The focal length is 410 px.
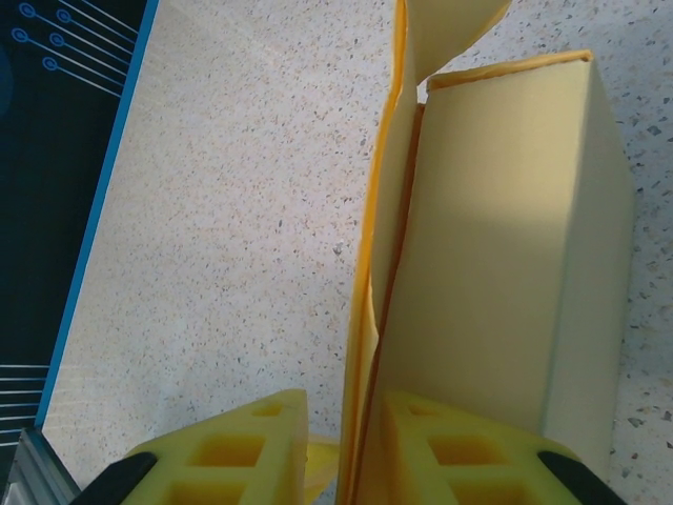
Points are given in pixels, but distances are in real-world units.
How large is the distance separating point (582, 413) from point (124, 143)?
2.040 feet

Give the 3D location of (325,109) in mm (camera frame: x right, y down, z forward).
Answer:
(-9, -107, 301)

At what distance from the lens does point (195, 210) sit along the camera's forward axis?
0.396 meters

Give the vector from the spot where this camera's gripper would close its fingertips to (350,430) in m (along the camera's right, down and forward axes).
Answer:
(0.001, -0.002, -0.016)

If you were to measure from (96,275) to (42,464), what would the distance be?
245mm

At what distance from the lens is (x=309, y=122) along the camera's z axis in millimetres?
310

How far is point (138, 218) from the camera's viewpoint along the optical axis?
48.2 centimetres

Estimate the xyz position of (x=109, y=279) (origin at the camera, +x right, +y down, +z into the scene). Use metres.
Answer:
(-0.279, 0.028, 0.501)

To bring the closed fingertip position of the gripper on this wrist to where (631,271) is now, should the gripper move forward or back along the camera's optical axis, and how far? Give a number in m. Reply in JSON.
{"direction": "forward", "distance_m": 0.066}

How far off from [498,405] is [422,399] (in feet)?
0.048

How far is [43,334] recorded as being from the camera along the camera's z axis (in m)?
0.601

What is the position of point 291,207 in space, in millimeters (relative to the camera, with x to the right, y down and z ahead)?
(-34, -36, 302)

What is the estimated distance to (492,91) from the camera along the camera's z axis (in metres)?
0.092

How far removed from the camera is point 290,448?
0.228 ft

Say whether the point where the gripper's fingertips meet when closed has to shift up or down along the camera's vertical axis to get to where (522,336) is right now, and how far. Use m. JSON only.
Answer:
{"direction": "up", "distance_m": 0.019}

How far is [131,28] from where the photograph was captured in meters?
0.658

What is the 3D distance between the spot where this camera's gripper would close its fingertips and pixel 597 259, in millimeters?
72

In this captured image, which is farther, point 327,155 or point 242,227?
point 242,227

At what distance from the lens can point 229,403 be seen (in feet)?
0.987

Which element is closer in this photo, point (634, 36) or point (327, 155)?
point (634, 36)

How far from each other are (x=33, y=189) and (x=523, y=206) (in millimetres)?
691

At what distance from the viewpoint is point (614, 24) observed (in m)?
0.182

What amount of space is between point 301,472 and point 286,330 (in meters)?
0.197

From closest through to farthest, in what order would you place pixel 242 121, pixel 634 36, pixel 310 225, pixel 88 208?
pixel 634 36, pixel 310 225, pixel 242 121, pixel 88 208

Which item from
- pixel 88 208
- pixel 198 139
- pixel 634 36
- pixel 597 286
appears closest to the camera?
pixel 597 286

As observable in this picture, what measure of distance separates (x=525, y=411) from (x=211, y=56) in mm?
477

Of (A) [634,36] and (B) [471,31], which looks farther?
(A) [634,36]
